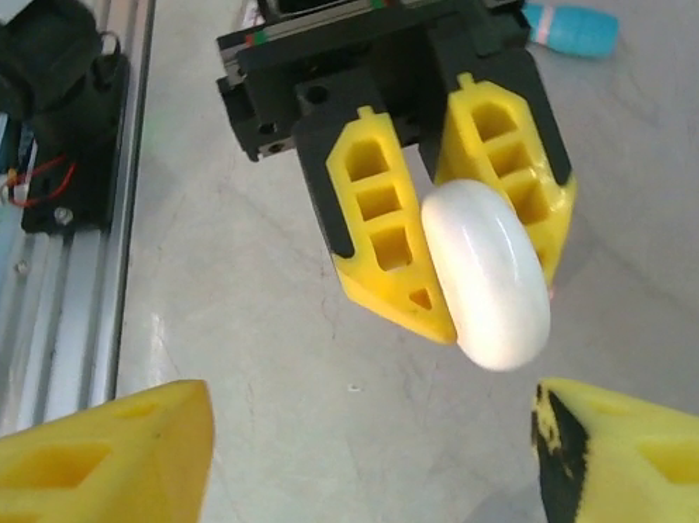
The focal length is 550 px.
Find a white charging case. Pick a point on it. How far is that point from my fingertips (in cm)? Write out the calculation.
Where the fingertips would meet: at (372, 409), depth: about 9.3 cm
White charging case: at (485, 273), depth: about 12.3 cm
Forward = object depth - fingertip depth = 12.3 - 9.3 = 3.0 cm
Right of the fingertips: about 2.6 cm
Down from the fingertips: about -1.9 cm
Straight-line distance = sqrt(forward^2 + right^2 + down^2) = sqrt(3.0^2 + 2.6^2 + (-1.9)^2) = 4.4 cm
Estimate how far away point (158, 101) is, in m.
0.52
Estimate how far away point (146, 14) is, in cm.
58.7
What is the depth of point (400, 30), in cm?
15.0
